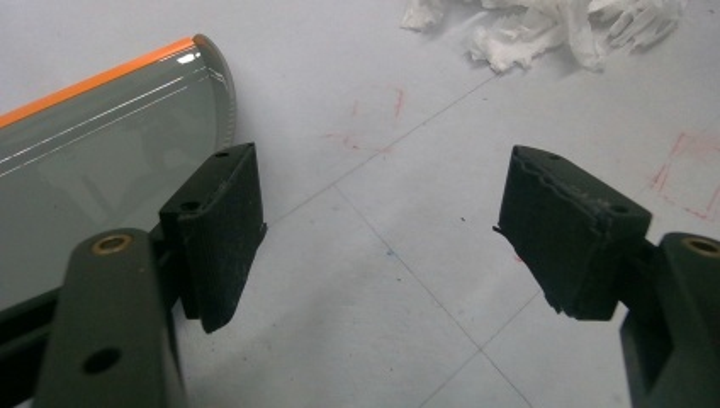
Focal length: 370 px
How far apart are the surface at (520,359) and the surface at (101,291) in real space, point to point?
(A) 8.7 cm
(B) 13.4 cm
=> (B) 13.4 cm
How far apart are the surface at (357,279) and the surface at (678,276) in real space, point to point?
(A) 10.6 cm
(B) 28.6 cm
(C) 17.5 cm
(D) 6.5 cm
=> (A) 10.6 cm
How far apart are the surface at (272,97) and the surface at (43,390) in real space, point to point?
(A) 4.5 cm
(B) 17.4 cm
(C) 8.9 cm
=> (B) 17.4 cm
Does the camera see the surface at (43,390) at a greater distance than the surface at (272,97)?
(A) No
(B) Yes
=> (A) No
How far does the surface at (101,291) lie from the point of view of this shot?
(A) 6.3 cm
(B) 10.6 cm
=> (A) 6.3 cm
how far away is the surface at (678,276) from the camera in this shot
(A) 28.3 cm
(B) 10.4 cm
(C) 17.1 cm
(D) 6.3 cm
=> (D) 6.3 cm
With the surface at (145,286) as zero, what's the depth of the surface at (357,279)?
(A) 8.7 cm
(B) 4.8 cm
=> (A) 8.7 cm
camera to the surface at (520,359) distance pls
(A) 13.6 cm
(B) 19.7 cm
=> (A) 13.6 cm
